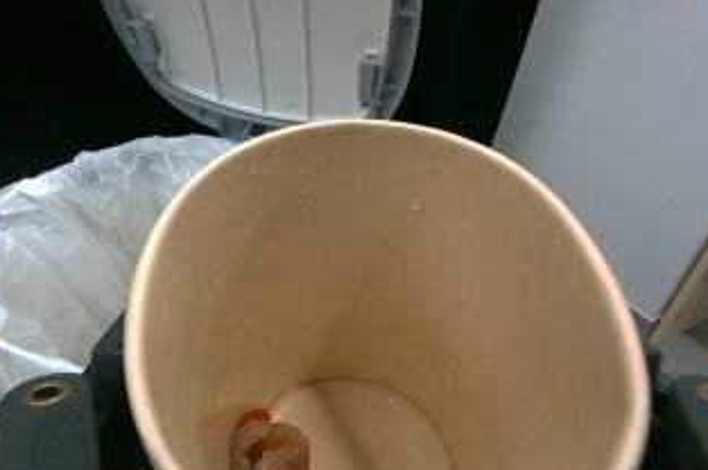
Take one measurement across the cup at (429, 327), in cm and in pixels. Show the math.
Actual size ≈ 7.4 cm
Opposite edges: (127, 327), (634, 327)
Apparent size = 634 − 127 = 507 px
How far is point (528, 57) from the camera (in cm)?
147.9
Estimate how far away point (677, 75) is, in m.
1.18
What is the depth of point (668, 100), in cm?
121.4
